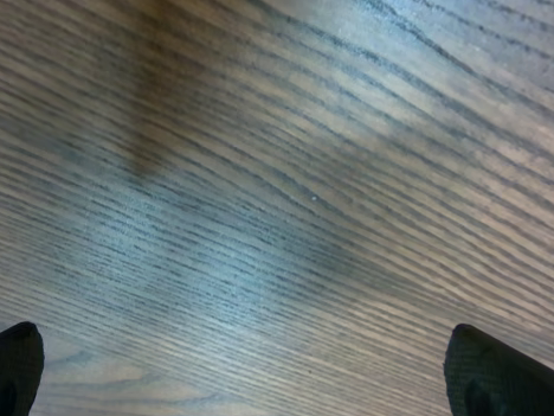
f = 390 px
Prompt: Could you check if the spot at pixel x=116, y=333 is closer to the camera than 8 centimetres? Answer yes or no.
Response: No.

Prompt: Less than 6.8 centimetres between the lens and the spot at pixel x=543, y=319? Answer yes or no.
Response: No.

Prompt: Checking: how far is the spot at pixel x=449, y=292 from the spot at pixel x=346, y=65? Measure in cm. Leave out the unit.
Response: 9.3

